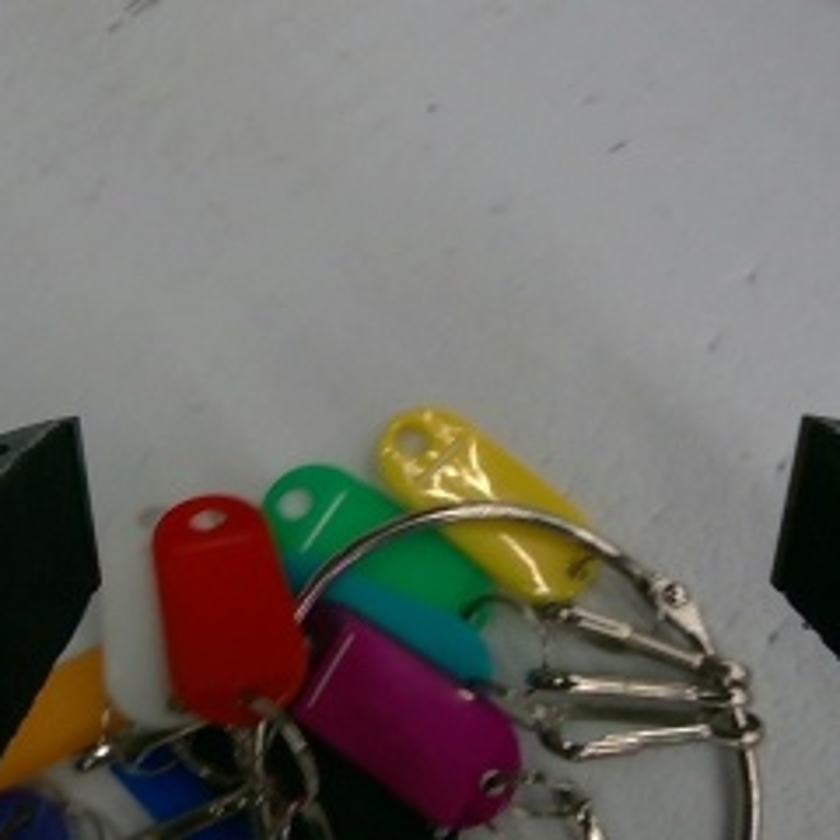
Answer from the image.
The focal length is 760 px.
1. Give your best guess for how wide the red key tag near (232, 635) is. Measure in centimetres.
Around 2.2 cm across.
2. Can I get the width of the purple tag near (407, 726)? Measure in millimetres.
I'd say 19 mm.
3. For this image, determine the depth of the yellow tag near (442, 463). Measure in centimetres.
Approximately 14.6 cm.
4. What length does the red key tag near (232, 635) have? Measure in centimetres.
It measures roughly 3.8 cm.
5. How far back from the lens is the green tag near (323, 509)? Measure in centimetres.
The depth is 14.1 cm.
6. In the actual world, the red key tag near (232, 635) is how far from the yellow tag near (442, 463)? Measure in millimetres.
Somewhere around 51 mm.
